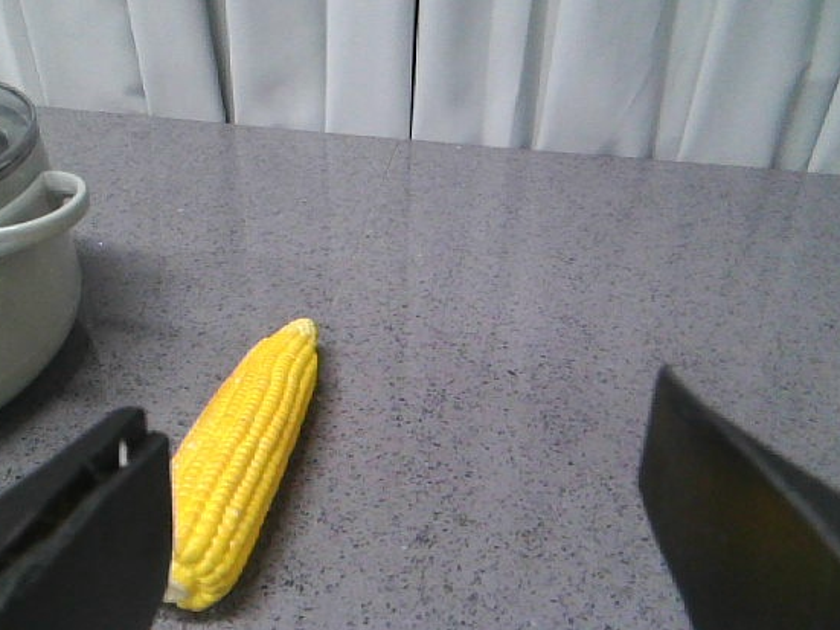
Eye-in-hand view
Prompt: Q: lateral offset of the corn from the end effector's fingertips.
Response: Left 74 millimetres

Prompt: I need the approach-axis distance from the fingertips to the corn.
Response: About 182 millimetres

Prompt: Given the wrist camera frame, should the end effector be moved up or down to point directly at the corn?
Response: Down

